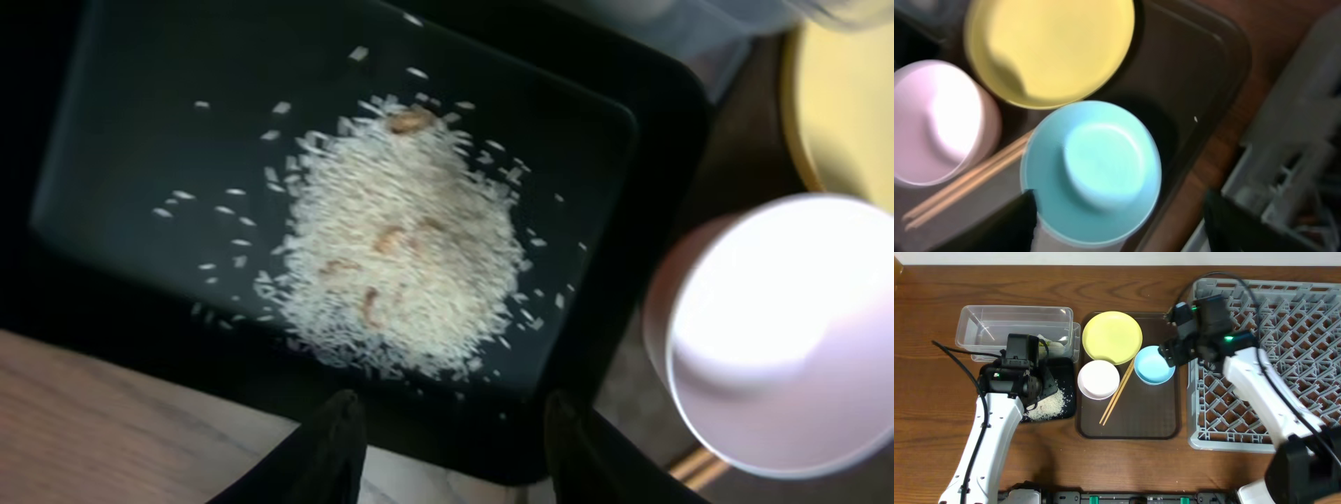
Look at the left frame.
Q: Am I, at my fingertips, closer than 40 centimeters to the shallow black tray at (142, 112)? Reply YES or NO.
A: YES
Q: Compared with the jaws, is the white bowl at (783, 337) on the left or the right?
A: right
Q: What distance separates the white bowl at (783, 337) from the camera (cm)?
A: 23.1 centimeters
